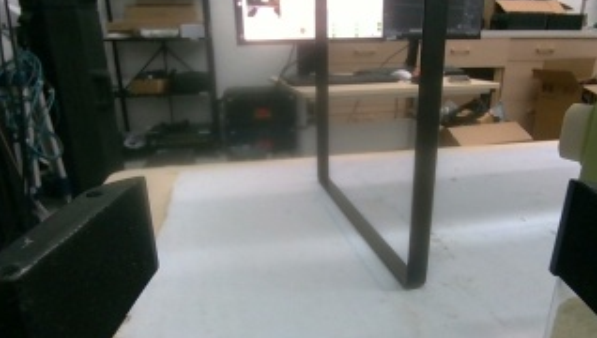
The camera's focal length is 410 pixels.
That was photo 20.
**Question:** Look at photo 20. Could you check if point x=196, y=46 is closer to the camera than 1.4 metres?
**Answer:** No

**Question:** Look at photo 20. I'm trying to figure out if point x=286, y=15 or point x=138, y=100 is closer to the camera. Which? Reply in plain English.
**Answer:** Point x=286, y=15 is nearer.

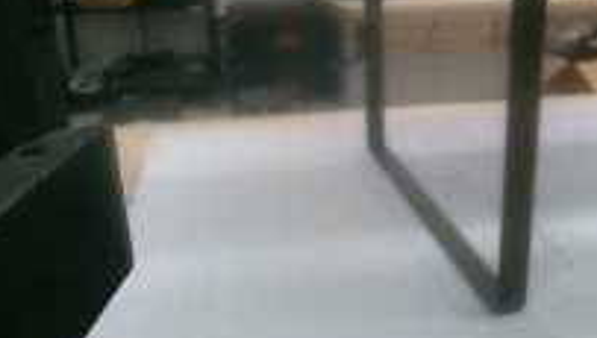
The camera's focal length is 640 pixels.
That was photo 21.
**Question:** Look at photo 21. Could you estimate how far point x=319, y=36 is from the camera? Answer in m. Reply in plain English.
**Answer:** About 2.68 metres from the camera.

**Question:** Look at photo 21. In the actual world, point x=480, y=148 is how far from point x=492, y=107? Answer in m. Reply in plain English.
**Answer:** That's roughly 0.09 metres.

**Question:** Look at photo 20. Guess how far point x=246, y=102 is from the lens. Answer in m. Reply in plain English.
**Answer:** Close to 2.76 metres.

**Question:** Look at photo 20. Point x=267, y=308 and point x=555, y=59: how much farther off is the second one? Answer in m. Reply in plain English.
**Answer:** Roughly 2.42 metres.

